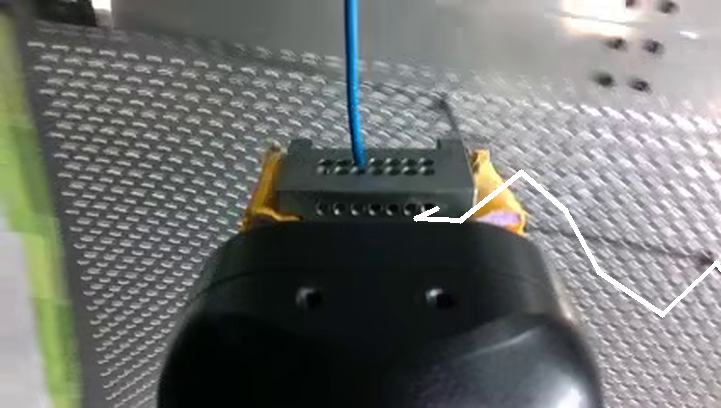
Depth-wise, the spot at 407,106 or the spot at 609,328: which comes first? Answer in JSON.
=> {"value": "spot at 407,106"}
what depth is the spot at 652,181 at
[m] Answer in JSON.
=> {"value_m": 0.465}
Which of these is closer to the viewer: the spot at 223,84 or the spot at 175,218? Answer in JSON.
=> {"value": "spot at 223,84"}
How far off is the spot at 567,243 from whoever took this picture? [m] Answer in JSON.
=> {"value_m": 0.499}
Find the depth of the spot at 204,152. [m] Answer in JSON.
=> {"value_m": 0.472}
